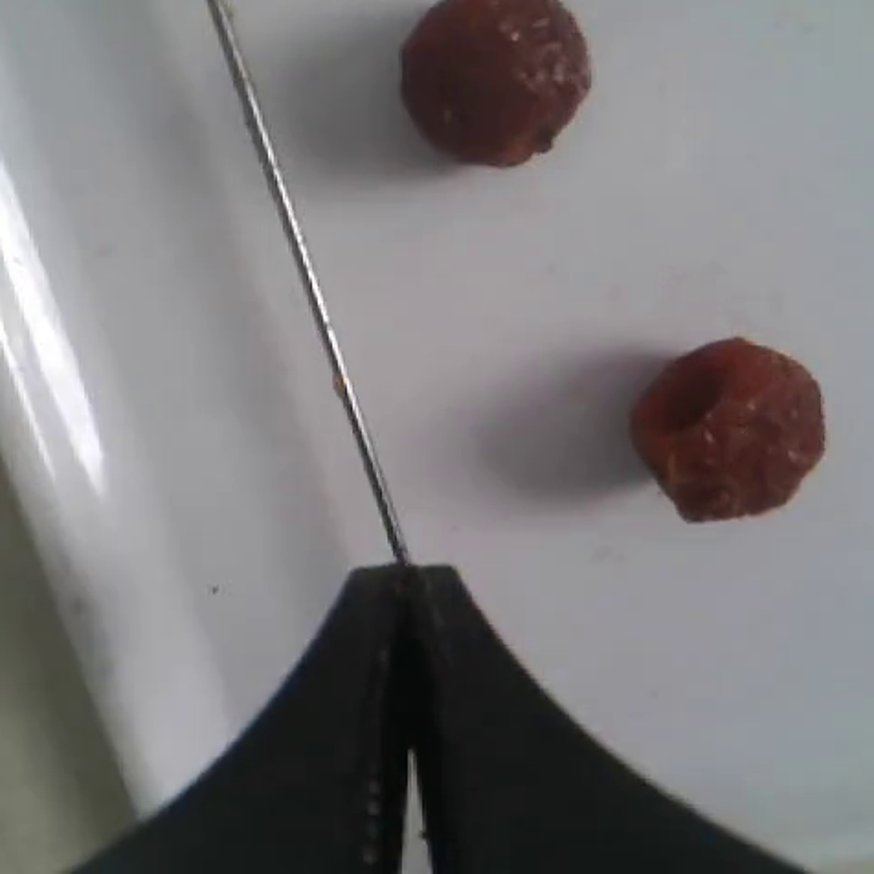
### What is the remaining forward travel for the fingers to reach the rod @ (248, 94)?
5.0 centimeters or so.

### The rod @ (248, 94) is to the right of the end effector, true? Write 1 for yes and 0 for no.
0

